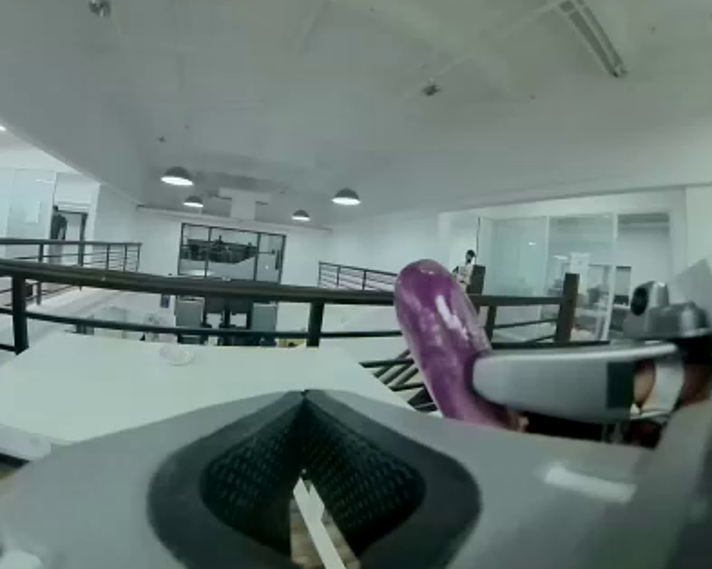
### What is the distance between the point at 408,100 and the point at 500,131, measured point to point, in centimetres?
~168.1 cm

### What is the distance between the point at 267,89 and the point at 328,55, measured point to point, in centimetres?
~122.8 cm

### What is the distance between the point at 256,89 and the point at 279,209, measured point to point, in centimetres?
~463.9 cm

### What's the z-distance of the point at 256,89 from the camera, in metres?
~3.411 m

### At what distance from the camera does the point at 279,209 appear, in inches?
~311.7 in

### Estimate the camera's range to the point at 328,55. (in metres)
~2.799 m

